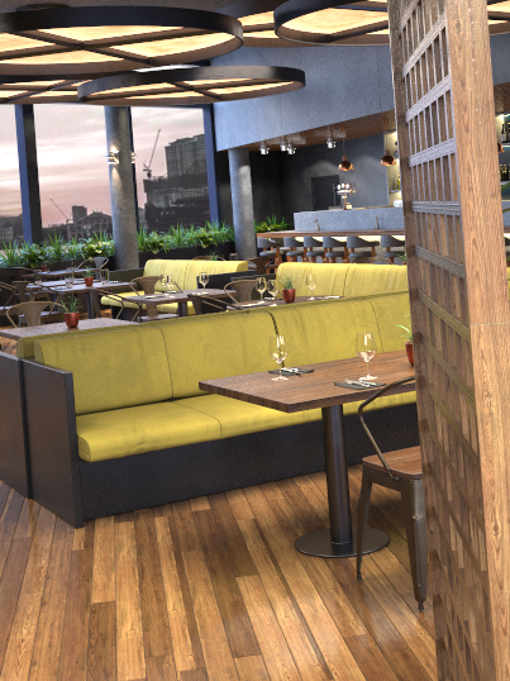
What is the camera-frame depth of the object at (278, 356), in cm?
529.2
